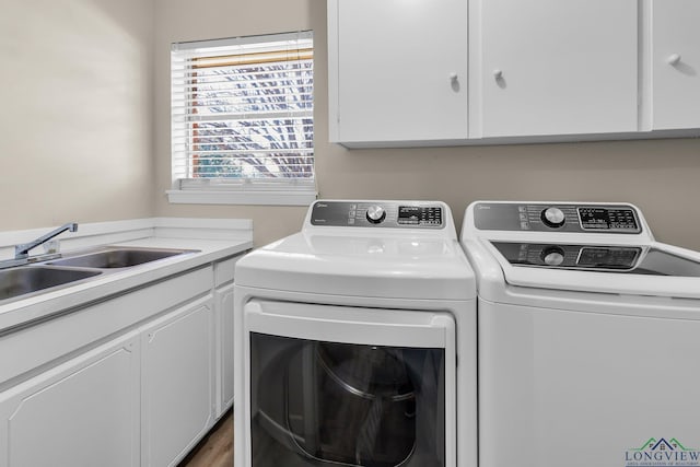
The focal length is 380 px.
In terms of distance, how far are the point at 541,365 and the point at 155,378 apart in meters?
1.30

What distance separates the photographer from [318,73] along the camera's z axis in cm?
201

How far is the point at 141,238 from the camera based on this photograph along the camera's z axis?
84.9 inches

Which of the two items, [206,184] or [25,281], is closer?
[25,281]

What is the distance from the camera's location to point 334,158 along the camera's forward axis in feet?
6.59

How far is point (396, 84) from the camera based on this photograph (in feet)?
5.14

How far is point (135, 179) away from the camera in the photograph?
210cm

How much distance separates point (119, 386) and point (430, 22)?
68.7 inches

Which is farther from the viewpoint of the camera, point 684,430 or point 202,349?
point 202,349

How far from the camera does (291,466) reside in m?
1.08

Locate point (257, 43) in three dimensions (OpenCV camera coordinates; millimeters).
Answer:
(-515, -1060, 2102)

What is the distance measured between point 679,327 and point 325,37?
6.22 feet

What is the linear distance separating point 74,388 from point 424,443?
0.98 meters

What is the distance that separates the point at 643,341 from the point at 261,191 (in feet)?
5.86

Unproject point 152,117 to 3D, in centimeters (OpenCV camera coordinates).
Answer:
(-117, -69, 224)

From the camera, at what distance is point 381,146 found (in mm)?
1845

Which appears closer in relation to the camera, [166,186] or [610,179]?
[610,179]

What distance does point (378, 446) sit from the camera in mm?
1024

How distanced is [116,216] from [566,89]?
2.15 m

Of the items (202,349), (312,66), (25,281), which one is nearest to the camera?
(25,281)

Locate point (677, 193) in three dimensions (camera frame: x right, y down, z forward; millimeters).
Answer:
(1422, -176, 1639)

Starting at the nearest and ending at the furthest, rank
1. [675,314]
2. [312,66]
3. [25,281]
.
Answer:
[675,314], [25,281], [312,66]

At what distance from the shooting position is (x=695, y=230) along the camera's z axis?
5.34 feet
